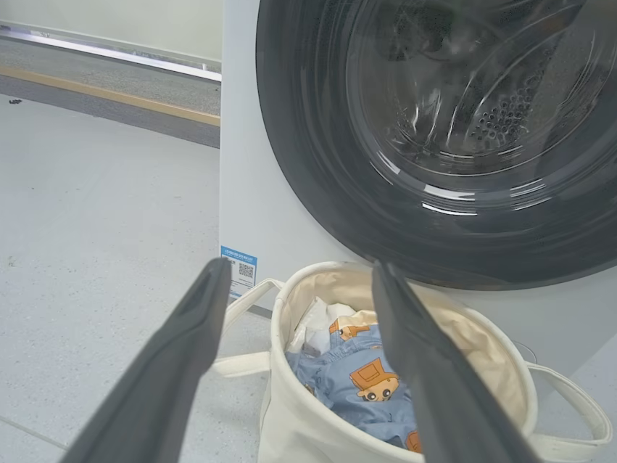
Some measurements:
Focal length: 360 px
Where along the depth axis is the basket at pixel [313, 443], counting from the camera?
approximately 35.7 cm

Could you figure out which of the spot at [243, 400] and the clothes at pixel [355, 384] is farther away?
the spot at [243, 400]

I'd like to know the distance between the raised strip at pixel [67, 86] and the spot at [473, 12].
approximately 141.5 cm

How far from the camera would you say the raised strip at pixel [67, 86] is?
approximately 127.0 cm

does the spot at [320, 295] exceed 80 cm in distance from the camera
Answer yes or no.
no

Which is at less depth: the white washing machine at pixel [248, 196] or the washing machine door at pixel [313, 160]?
the washing machine door

